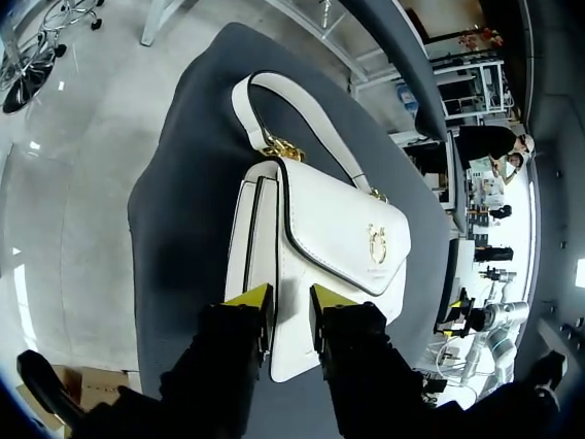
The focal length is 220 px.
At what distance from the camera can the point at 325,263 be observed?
0.121 meters

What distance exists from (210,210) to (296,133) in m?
0.108

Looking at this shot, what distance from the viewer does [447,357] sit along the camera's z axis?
11.023 feet

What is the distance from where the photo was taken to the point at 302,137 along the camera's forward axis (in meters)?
0.197

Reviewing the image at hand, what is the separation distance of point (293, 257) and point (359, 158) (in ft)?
0.672

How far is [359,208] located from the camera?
0.157 metres

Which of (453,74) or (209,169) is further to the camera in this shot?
(453,74)

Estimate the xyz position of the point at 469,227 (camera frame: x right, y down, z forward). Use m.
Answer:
(4.232, 0.248, 3.964)

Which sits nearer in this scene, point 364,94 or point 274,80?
point 274,80

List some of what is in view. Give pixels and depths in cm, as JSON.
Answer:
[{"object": "handle", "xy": [301, 128], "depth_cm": 19.6}, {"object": "bag", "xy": [331, 231], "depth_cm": 12.8}]

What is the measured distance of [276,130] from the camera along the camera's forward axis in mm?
177

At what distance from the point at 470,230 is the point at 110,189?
19.585ft

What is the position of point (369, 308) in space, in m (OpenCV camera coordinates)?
(0.032, 0.038, 0.083)

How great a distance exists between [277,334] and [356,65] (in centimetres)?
193.8

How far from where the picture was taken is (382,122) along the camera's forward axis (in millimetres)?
2026

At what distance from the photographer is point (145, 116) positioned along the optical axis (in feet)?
2.173

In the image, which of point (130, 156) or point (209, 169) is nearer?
point (209, 169)

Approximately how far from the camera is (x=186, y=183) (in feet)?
0.421
